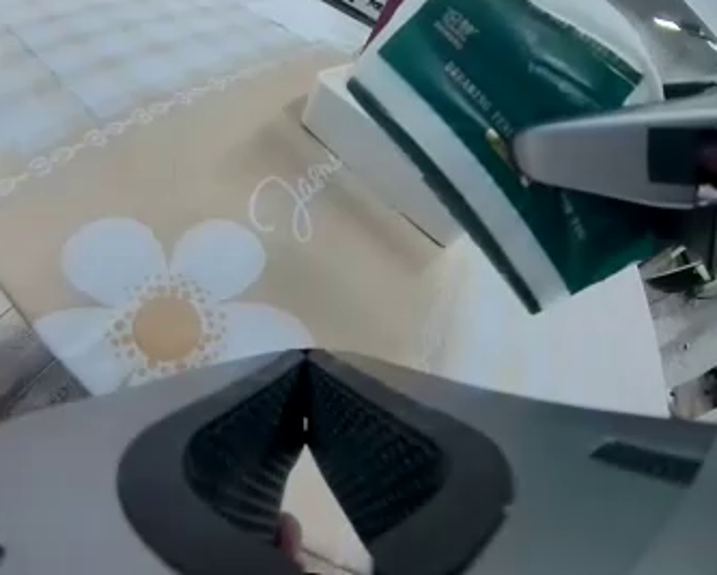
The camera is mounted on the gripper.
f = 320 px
In three-dimensional space, how far apart are the point at [201, 3] and the point at [46, 347]? No need to be exact. about 54 centimetres
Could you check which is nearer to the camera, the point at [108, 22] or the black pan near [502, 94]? no black pan in view
How far back from the lens is the point at [408, 289]? No need to be exact. about 28 centimetres
Give the pixel coordinates of any pack. [511, 130]
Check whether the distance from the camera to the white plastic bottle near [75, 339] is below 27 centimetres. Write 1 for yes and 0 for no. white plastic bottle not visible
